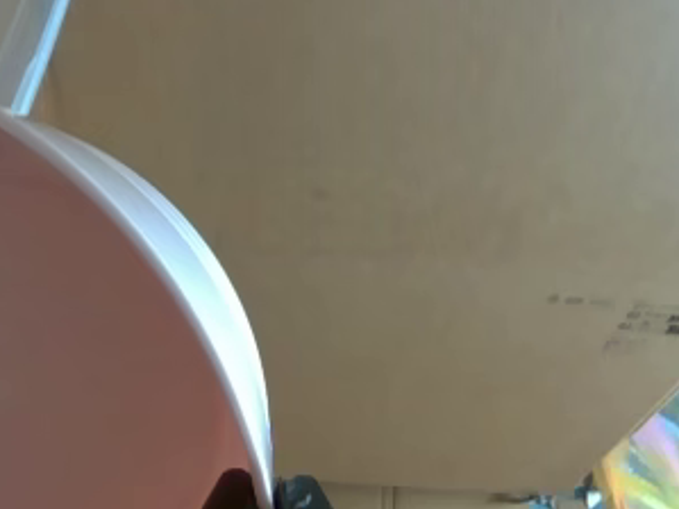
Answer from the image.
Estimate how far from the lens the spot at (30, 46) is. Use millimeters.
Approx. 280 mm
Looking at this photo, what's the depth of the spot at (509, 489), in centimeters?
Approx. 134 cm
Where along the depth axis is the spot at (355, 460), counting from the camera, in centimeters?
Approx. 125 cm
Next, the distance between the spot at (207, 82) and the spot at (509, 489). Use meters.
Approx. 1.00 m
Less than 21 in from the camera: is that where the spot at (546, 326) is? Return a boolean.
False
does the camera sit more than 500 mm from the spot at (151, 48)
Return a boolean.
True
